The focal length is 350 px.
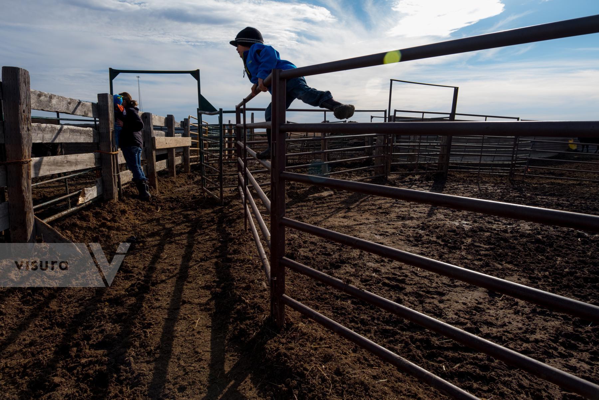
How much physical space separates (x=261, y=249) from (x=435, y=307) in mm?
1366

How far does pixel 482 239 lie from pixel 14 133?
199 inches

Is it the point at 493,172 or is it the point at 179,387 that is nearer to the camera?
the point at 179,387

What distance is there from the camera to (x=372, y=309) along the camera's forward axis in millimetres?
2580

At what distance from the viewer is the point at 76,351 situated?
2125 mm

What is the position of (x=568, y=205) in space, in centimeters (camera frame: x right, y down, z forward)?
(487, 10, 641)

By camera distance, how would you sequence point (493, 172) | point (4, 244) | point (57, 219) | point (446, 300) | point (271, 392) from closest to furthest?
1. point (271, 392)
2. point (446, 300)
3. point (4, 244)
4. point (57, 219)
5. point (493, 172)

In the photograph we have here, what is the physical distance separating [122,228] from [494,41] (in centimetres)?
466

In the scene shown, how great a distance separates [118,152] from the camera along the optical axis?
5477mm

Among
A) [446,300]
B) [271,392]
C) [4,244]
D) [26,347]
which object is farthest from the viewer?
[4,244]

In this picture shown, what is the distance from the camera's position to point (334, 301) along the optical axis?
105 inches

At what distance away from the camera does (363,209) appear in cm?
590

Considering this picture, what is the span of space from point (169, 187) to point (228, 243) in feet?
14.1

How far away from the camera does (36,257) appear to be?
11.0ft

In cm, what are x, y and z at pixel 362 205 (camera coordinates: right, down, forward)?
(112, 10, 624)

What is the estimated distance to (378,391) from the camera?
1723 mm

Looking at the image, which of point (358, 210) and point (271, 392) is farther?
point (358, 210)

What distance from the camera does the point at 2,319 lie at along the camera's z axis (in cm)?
247

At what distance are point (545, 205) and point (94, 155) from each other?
24.7 ft

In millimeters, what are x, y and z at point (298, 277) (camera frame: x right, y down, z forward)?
(-13, 668, 3062)

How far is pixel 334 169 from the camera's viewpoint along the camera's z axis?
1075cm

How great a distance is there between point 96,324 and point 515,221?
5407 millimetres

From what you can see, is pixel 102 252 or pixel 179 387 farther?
pixel 102 252
